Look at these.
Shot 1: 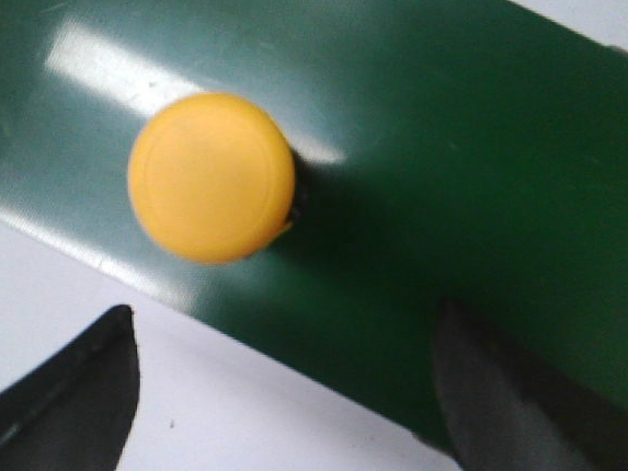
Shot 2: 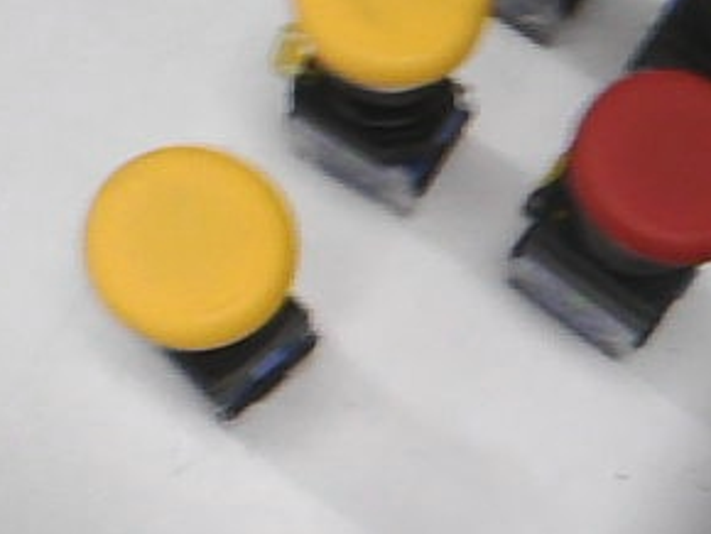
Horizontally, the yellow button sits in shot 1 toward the left.
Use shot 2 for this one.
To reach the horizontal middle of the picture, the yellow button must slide right.
